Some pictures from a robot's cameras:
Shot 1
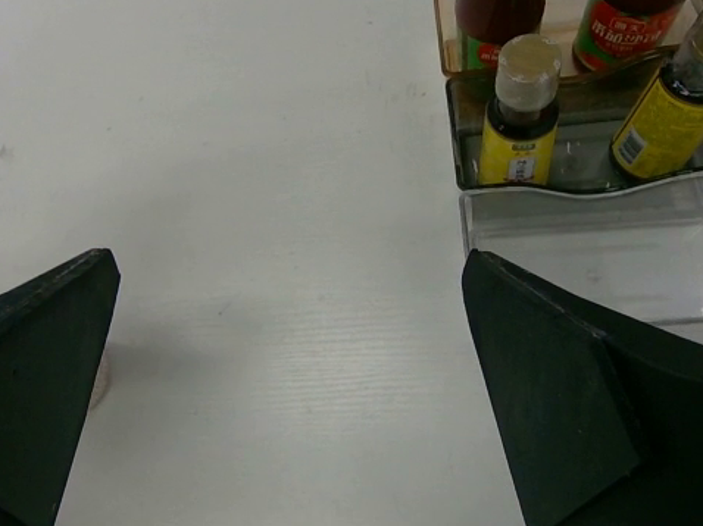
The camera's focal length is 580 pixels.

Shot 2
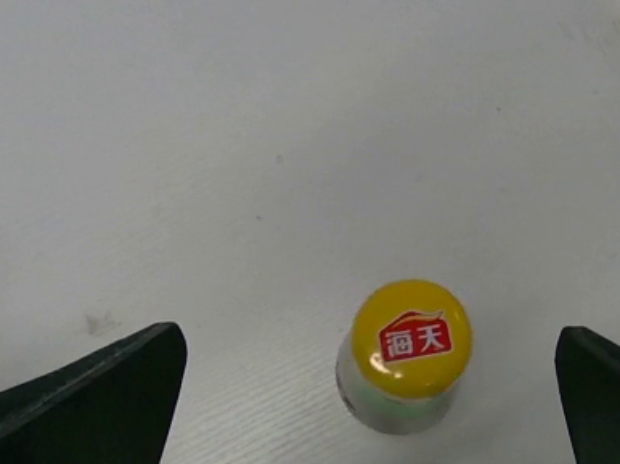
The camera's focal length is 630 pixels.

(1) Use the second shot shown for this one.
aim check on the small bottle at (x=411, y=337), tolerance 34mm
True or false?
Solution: True.
